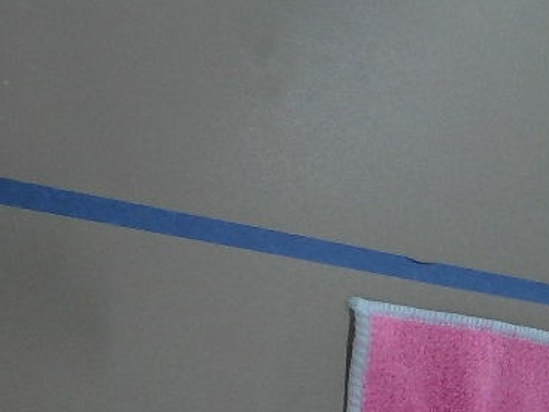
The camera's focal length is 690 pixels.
[request] What's the range from the camera to the spot at pixel (402, 321)?
[reply] 30.2 centimetres
[request] Compute the depth of the spot at pixel (172, 205) in camera coordinates.
[reply] 27.6 centimetres
[request] If I'm looking through this camera, how far away is the spot at pixel (461, 158)?
[reply] 33.7 centimetres
[request] please estimate depth for the spot at pixel (433, 36)
[reply] 34.8 centimetres
[request] How much distance lies between the spot at pixel (82, 199) and the spot at pixel (224, 330), point to point?
[reply] 7.6 centimetres
[request] Estimate the distance between the camera and the spot at pixel (82, 199).
[reply] 26.2 centimetres
[request] distance camera the spot at pixel (224, 330)
[reply] 27.2 centimetres
